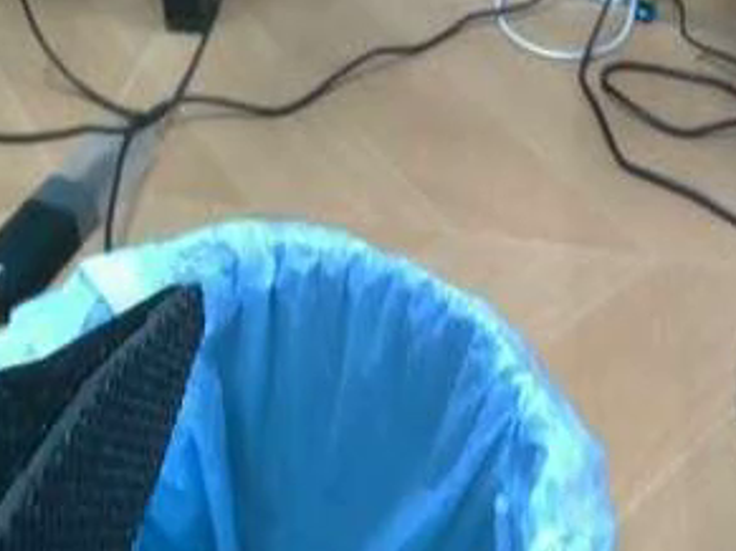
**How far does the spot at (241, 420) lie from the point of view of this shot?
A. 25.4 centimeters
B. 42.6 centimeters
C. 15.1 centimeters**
B.

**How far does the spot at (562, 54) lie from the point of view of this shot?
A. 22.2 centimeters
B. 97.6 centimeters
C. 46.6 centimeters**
B.

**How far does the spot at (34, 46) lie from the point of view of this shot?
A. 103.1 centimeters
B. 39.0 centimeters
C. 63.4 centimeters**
A.

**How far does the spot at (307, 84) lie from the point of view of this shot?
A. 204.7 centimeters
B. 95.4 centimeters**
B.

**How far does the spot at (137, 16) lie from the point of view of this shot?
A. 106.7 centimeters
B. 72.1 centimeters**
A.

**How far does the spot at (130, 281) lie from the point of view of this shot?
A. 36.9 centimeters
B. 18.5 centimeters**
A.

